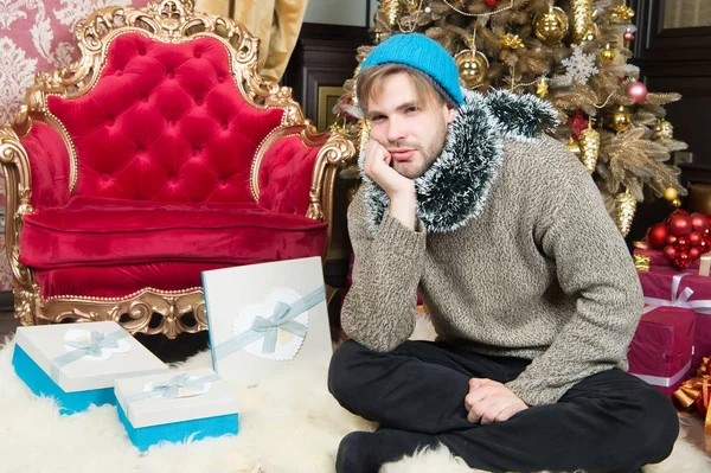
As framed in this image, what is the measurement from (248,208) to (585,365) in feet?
4.90

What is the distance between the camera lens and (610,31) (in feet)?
10.4

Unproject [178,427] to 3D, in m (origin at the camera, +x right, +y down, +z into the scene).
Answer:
(-0.38, 0.41, 1.83)

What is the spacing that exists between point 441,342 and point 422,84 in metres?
0.63

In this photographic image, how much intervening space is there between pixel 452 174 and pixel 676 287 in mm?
1167

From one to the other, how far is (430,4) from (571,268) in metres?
1.66

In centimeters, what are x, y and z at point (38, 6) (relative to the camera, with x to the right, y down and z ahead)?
(-123, -89, 331)

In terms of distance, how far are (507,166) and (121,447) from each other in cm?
99

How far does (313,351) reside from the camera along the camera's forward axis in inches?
95.8

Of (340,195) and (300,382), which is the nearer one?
(300,382)

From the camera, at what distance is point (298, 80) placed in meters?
3.86

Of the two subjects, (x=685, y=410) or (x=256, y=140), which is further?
(x=256, y=140)

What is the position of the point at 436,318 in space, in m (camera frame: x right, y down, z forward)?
(0.18, 0.19, 1.94)

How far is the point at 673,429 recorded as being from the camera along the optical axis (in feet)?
5.33

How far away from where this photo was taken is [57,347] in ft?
6.99

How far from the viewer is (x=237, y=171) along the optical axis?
315 centimetres

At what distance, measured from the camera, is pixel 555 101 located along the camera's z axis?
118 inches

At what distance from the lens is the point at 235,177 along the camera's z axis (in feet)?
10.3

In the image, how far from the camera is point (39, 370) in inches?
82.7

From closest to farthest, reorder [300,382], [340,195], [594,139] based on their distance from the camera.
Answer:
[300,382] → [594,139] → [340,195]

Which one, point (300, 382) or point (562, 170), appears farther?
point (300, 382)

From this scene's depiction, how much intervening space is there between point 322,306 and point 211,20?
1346mm

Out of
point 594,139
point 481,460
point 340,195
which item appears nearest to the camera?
point 481,460
